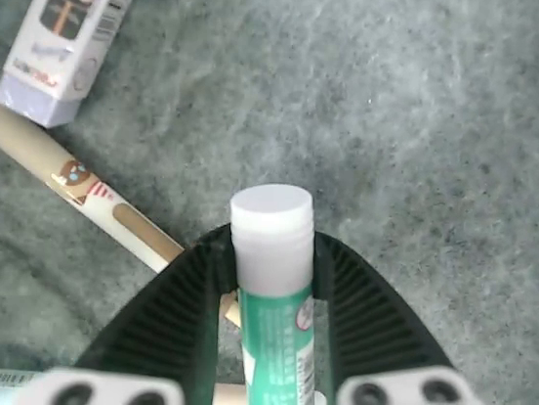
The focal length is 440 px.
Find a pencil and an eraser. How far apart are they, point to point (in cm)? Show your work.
Pencil: pixel (88, 195), depth: about 13.0 cm
Eraser: pixel (73, 28), depth: about 11.4 cm
Offset across the image: about 4.4 cm
Depth offset = 13.0 - 11.4 = 1.6 cm
Total distance = sqrt(offset across the image^2 + depth offset^2) = sqrt(4.4^2 + 1.6^2) = 4.7 cm
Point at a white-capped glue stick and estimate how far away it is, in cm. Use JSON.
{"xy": [272, 223], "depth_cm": 10.9}
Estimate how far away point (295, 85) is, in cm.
13.4
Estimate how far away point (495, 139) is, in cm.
14.2
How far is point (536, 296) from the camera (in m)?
0.155
